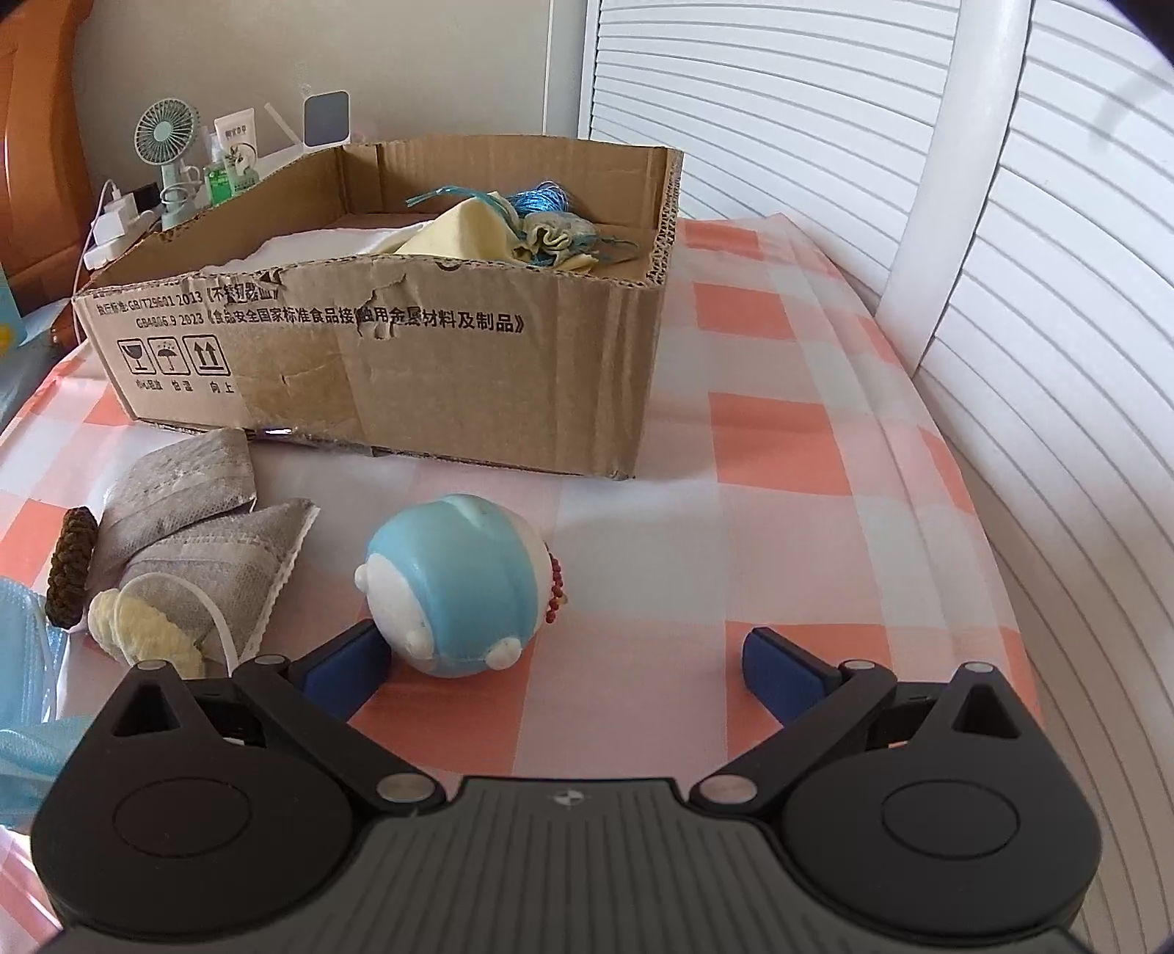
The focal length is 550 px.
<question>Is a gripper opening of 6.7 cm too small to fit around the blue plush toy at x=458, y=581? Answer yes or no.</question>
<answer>no</answer>
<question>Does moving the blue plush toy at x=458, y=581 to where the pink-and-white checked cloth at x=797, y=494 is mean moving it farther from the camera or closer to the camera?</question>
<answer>farther</answer>
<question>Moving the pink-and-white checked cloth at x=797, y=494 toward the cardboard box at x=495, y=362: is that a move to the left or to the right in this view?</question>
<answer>left</answer>
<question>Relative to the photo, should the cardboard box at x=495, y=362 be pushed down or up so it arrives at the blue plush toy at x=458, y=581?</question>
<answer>down</answer>
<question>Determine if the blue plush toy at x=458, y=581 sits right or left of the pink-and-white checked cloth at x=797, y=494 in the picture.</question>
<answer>left</answer>
